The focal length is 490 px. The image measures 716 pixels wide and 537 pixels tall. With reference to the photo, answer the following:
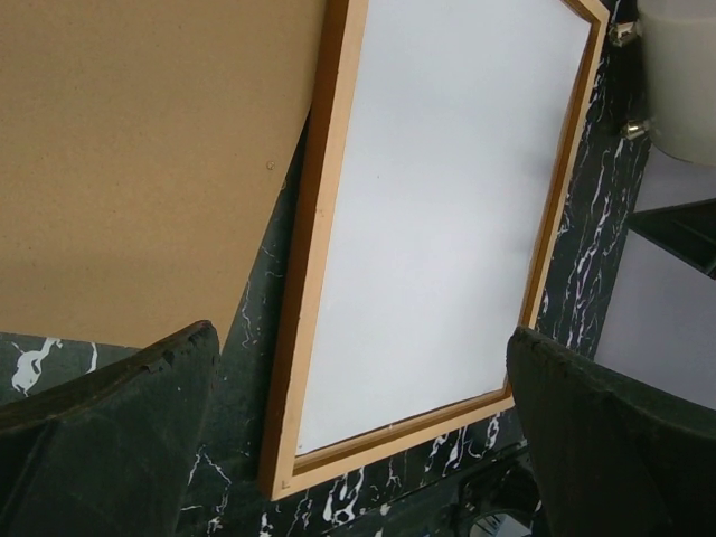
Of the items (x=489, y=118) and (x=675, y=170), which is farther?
(x=675, y=170)

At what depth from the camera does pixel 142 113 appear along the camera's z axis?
0.238m

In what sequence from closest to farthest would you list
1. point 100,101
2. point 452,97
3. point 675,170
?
point 100,101 < point 452,97 < point 675,170

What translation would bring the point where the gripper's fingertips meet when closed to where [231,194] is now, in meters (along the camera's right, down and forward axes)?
(-0.074, -0.062, 0.130)

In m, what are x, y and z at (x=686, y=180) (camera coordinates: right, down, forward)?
(0.493, -0.132, 0.707)

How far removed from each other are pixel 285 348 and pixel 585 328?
54.9 cm

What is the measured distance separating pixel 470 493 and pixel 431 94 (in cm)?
46.3

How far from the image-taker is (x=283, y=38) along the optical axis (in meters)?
0.275

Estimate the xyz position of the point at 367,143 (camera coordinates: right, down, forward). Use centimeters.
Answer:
(0.7, -8.8, 34.1)

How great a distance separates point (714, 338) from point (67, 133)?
2.685 feet

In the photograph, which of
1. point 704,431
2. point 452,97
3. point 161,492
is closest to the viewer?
point 704,431

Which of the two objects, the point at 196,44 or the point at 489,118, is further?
the point at 489,118

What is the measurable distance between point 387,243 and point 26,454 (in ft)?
1.064

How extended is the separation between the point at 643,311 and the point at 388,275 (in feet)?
1.860

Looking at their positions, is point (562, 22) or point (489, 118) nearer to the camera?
point (489, 118)

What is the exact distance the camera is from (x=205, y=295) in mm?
285

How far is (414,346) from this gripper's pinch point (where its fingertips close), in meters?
0.294

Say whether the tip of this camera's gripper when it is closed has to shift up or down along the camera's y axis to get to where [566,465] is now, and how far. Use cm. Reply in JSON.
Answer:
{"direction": "down", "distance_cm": 2.4}

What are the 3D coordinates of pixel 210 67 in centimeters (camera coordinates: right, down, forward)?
(-7.6, -10.5, 25.3)

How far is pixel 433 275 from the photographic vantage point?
428 mm

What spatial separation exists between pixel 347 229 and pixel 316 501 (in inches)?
9.05

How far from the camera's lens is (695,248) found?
0.387 meters

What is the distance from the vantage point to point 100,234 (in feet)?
0.786

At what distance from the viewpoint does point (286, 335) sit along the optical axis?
0.319 m

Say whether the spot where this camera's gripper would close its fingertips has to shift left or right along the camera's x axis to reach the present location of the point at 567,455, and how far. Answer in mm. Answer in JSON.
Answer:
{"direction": "right", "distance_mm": 44}

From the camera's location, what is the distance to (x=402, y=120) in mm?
358

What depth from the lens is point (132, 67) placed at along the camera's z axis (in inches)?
9.08
